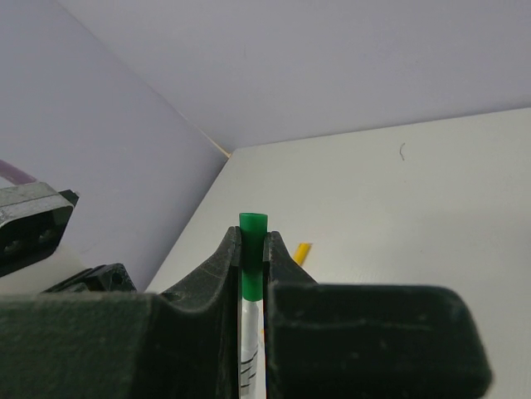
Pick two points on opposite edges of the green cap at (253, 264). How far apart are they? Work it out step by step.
Physical span ≈ 3.9 cm
Opposite edges: (253, 214), (253, 301)
Span in the image = 301 - 214 = 87 px
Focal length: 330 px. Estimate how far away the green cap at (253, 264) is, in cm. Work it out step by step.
Distance from the camera = focal length · physical span / span in the image = 330 · 3.9 / 87 = 14.8 cm
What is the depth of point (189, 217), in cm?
85.2
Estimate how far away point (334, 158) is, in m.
0.575
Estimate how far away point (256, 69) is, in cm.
56.6
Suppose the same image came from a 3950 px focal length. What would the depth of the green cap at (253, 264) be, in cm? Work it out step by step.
Distance from the camera = focal length · physical span / span in the image = 3950 · 3.9 / 87 = 177.1 cm
